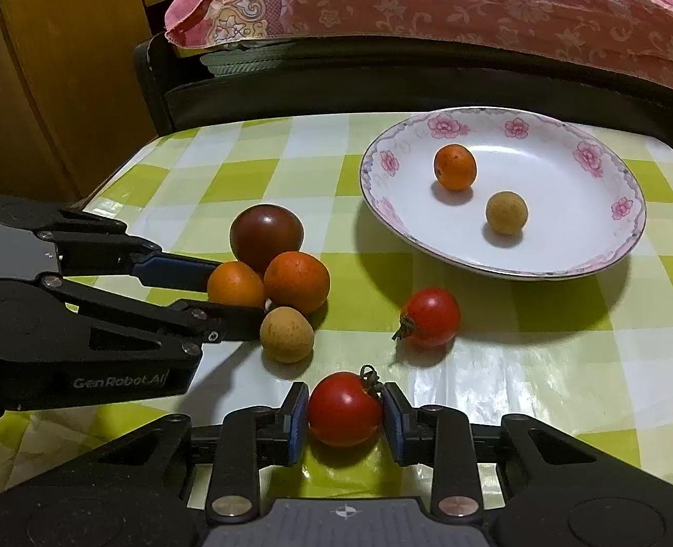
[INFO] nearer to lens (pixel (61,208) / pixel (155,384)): pixel (155,384)
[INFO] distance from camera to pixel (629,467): 52 mm
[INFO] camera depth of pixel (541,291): 186 mm
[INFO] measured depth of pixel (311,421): 130 mm
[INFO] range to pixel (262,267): 206 mm
